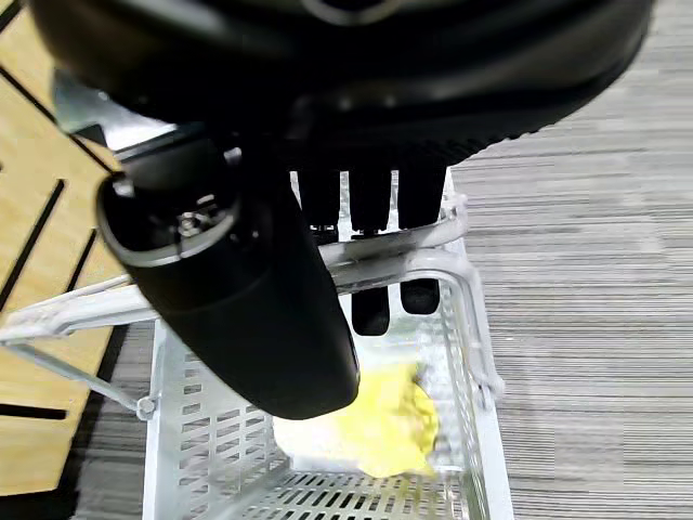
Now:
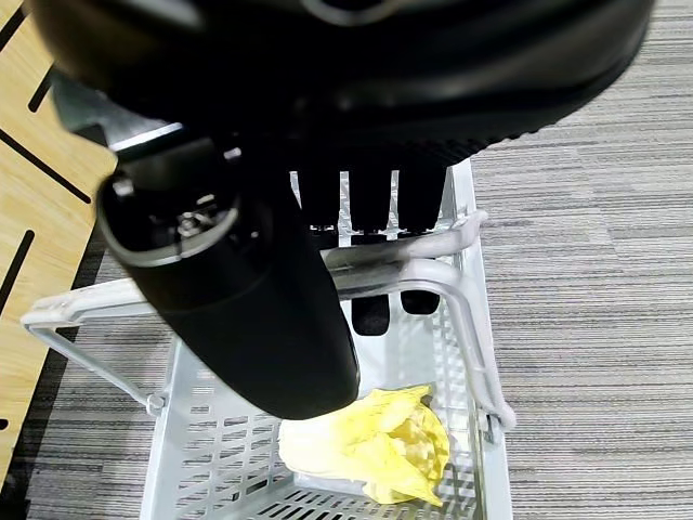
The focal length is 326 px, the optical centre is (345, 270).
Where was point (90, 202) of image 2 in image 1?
hidden
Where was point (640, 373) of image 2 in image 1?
out of view
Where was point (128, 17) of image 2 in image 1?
on the gripper
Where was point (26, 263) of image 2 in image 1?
[89, 258]
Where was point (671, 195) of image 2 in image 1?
out of view
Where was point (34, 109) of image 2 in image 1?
hidden
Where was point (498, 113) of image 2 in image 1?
on the gripper
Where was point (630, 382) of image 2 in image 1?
out of view
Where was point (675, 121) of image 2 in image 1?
out of view
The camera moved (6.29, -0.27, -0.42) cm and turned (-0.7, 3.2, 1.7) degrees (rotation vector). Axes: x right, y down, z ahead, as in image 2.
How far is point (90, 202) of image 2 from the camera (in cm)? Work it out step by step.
Same point in image 1: hidden, so can't triangulate
Depth ~ 71.6 cm
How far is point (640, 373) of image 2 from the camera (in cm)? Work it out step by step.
Same point in image 1: out of view, so can't triangulate
Depth ~ 54.2 cm
